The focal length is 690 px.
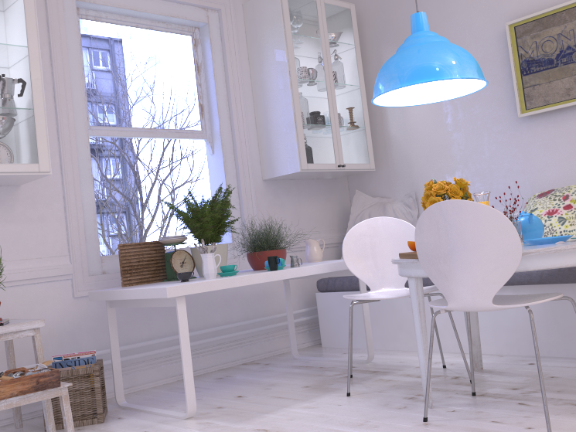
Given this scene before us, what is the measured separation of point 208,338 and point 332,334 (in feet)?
3.04

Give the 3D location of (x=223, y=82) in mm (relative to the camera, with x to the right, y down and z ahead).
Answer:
(-463, -952, 4847)

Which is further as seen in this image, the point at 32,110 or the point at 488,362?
the point at 488,362

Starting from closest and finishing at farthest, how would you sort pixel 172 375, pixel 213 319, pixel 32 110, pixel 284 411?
pixel 284 411 < pixel 32 110 < pixel 172 375 < pixel 213 319

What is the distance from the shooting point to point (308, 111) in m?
4.79

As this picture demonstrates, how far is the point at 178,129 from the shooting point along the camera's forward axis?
184 inches

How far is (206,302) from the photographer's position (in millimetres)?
4487

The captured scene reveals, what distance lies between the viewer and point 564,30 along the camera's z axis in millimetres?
4247

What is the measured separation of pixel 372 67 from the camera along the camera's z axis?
17.7 feet

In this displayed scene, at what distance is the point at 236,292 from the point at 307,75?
1.60 metres

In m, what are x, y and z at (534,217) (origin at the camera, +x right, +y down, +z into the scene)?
(1.13, 0.01, 3.19)

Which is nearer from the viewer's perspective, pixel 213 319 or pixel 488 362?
pixel 488 362

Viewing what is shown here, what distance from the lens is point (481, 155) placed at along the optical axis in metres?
4.76

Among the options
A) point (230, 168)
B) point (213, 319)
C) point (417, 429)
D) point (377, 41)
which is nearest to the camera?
point (417, 429)

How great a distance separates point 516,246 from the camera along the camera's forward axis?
245cm

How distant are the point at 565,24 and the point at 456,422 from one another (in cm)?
273

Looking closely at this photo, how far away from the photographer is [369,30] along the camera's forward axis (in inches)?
212

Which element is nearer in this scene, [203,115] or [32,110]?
[32,110]

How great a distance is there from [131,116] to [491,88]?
242 cm

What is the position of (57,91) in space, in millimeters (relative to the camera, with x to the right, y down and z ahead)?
(-1331, -719, 3897)

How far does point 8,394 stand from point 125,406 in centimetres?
87

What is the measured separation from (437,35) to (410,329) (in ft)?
6.15

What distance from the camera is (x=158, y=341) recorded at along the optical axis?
13.5 feet
